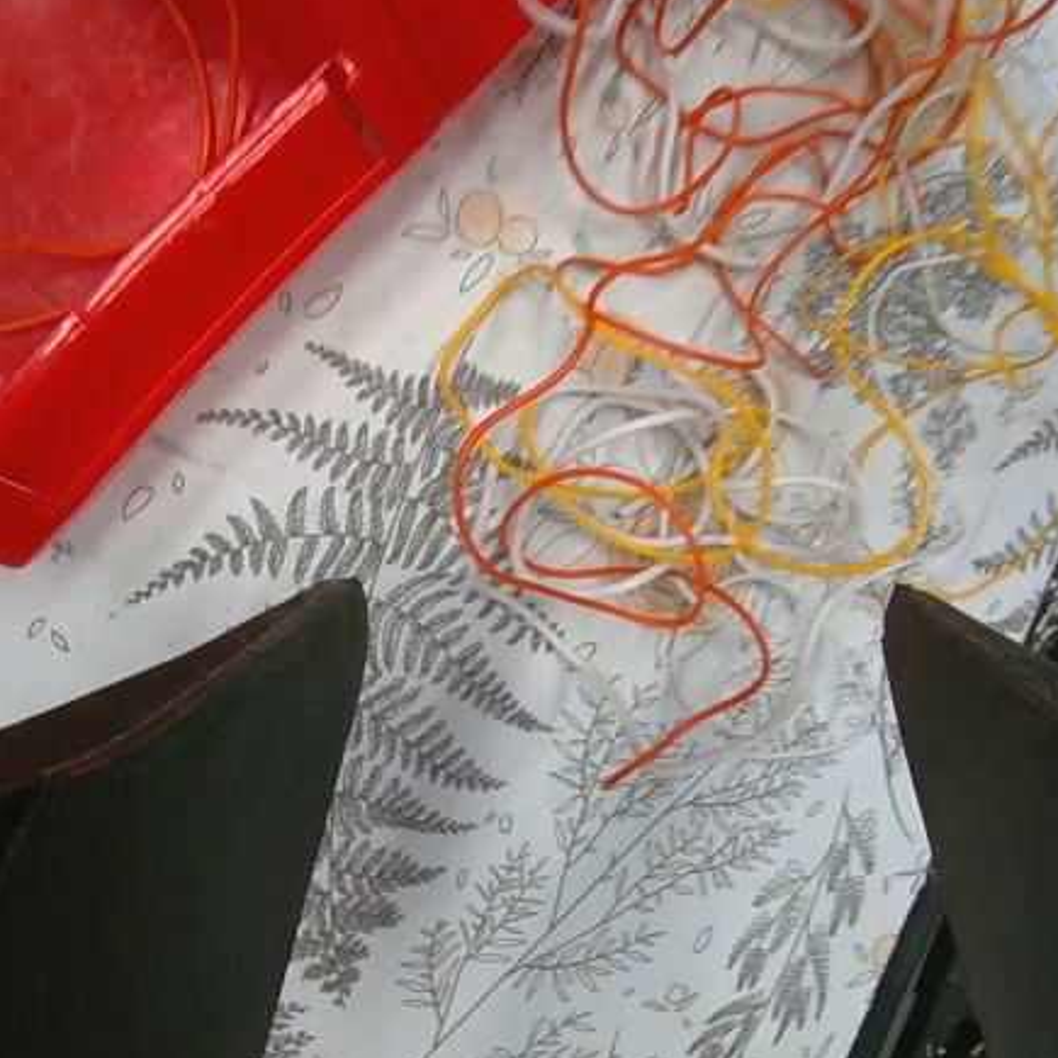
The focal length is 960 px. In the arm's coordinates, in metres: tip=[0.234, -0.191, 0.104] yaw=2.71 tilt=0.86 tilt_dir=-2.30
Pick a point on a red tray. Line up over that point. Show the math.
Red tray: at (35, 91)
Going straight down, the gripper lands at: (514, 546)
Error right in the picture ≈ -0.099 m
Error up in the picture ≈ 0.098 m
Picture right, in the arm's axes = (cos(yaw), sin(yaw)) = (cos(2.71), sin(2.71)) = (-0.908, 0.418)
Picture up, in the arm's axes = (-sin(yaw), cos(yaw)) = (-0.418, -0.908)
Move = error right × picture right + error up × picture up = -0.099 × (-0.908, 0.418) + 0.098 × (-0.418, -0.908) = (0.049, -0.130) m
Target = tip + move = (0.234, -0.191) + (0.049, -0.130) = (0.283, -0.321) m
Distance to move = √(0.049² + (-0.130)²) = 0.139 m
Lined up already (within 0.02 m)? 0.139 ≥ 0.02, so no
